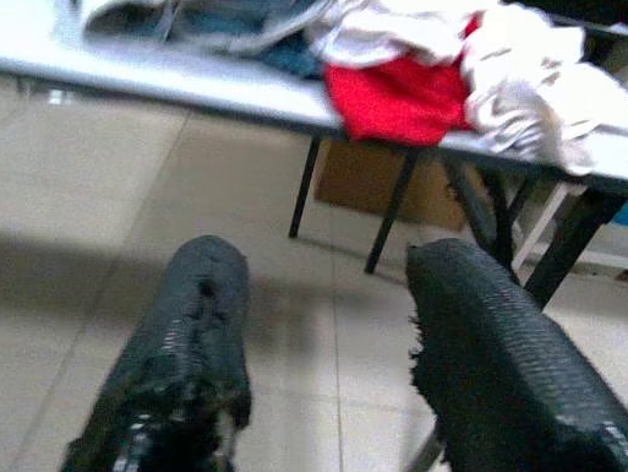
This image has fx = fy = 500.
viewer distance to the spot at pixel (85, 69) ... 391 mm
viewer distance to the spot at pixel (464, 91) ... 480 mm
sensor-to-red garment at (405, 96) distance ... 468 mm
the spot at pixel (32, 55) distance to camera ... 392 mm
the spot at pixel (305, 113) depth (from camera) ... 411 mm
measured distance the spot at pixel (305, 113) to the red garment at (405, 96) ... 114 mm
the spot at pixel (328, 52) observed depth ... 472 mm
the spot at pixel (534, 104) distance to camera ... 430 mm
